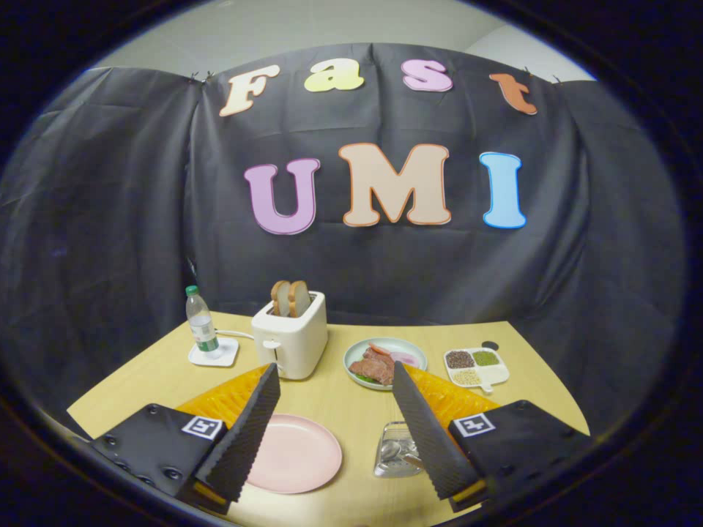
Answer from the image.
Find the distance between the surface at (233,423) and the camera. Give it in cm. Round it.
7 cm.
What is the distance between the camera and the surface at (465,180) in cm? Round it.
68 cm.
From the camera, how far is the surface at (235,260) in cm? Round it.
90 cm.
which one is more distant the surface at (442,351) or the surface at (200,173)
The surface at (200,173).
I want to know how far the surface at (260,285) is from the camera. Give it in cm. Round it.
91 cm.
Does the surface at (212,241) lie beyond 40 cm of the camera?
Yes.
